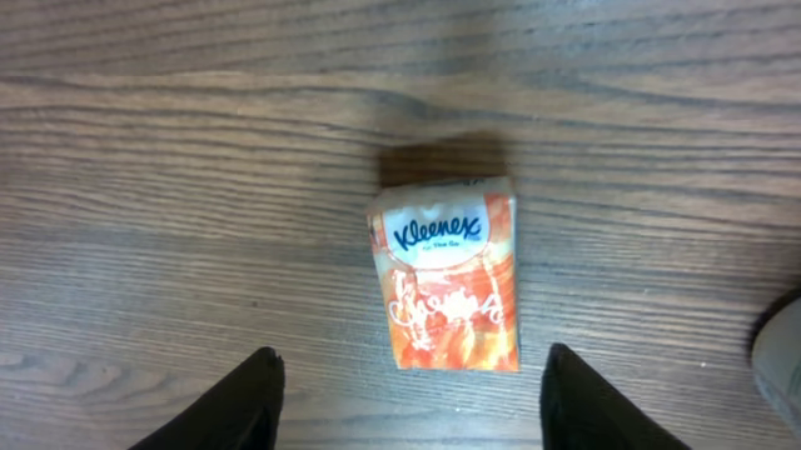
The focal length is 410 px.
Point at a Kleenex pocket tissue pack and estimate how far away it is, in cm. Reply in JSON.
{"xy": [446, 278], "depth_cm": 14.4}
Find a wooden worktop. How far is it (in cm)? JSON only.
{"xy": [164, 188], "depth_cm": 18.4}
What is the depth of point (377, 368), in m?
0.206
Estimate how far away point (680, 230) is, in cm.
15.2
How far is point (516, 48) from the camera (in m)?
0.137
